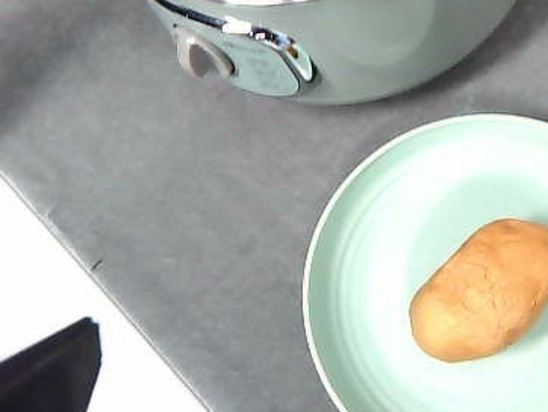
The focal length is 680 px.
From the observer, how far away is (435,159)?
401mm

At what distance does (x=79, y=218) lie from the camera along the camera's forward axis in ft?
1.61

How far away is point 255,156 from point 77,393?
13.81 inches

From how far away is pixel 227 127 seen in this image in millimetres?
470

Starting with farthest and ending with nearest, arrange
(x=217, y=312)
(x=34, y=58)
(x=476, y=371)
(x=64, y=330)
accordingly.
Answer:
(x=34, y=58) → (x=217, y=312) → (x=476, y=371) → (x=64, y=330)

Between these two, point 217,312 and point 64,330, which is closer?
point 64,330

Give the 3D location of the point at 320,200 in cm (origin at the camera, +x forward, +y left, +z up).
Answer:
(43.3, -2.9, 0.3)

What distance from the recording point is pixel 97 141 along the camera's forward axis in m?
0.50

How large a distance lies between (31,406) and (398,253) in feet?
1.04

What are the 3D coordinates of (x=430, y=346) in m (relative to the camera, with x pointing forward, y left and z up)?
(0.337, -0.078, -0.070)

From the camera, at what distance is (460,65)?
0.42 m

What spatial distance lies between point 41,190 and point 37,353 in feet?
1.37

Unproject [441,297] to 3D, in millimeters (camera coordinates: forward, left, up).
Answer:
(334, -82, -45)

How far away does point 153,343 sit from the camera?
445 mm

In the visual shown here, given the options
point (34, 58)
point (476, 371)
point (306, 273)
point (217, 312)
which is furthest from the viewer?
point (34, 58)

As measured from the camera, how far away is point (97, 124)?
507 mm

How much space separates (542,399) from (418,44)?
0.656 ft

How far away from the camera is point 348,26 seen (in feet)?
1.10

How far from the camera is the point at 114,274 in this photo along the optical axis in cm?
46.8

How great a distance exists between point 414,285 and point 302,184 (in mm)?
100

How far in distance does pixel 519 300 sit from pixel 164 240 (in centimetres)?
23.7

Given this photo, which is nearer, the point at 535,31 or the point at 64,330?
the point at 64,330

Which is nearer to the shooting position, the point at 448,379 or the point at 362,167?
the point at 448,379
